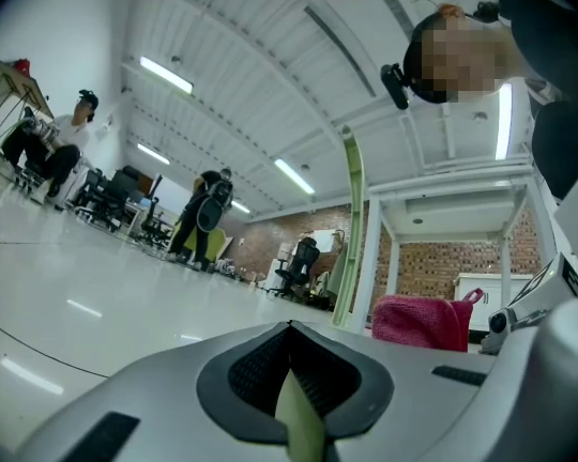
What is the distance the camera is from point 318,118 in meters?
2.345

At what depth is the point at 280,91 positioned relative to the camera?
2.214 meters

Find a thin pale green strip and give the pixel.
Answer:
(302, 428)

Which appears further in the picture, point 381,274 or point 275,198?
point 275,198

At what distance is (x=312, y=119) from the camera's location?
2.561m

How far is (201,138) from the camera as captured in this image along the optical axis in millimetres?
3644

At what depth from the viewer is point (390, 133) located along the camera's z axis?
228.5 cm

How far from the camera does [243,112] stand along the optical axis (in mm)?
2760

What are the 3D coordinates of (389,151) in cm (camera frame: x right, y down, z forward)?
(186.0, -150.7, 260.2)

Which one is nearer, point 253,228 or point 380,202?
point 380,202

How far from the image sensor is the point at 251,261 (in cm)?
549.6

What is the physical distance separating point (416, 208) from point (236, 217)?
23.944 feet

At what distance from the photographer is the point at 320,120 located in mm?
2366

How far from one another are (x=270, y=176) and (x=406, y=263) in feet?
12.841

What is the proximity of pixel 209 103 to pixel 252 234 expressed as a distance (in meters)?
4.685

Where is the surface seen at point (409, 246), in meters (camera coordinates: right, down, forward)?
(2.050, 0.240, 2.385)

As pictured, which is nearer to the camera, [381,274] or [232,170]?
[381,274]

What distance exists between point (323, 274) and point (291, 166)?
2688mm
